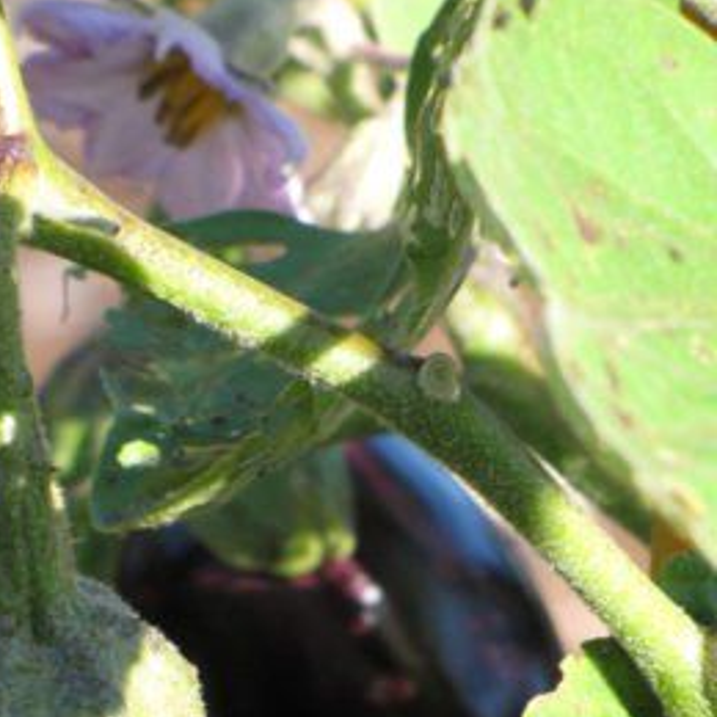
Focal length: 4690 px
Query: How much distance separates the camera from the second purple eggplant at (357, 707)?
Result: 89.5 cm.
